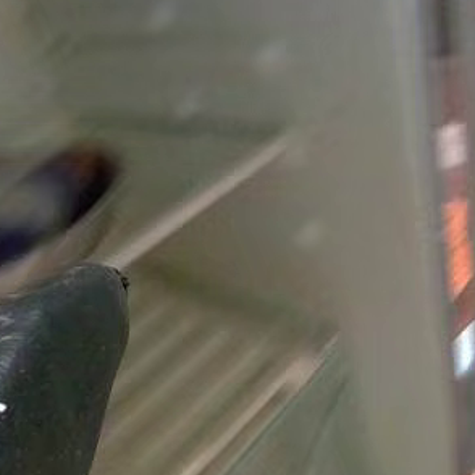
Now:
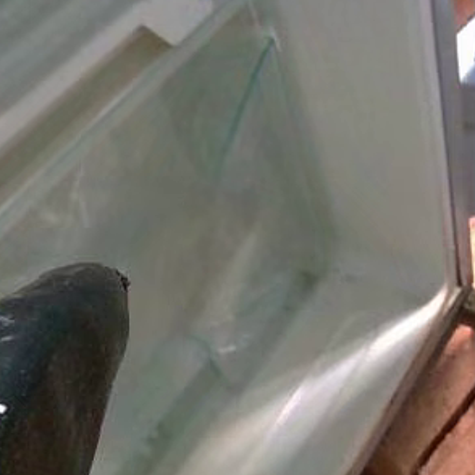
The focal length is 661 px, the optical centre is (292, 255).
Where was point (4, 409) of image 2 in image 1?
on the gripper
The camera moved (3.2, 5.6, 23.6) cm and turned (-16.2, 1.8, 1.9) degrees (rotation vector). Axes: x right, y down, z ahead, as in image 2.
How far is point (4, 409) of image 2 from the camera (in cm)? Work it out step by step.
Match in image 1: it moves with the camera, so can't triangulate
Estimated depth ≈ 6.2 cm
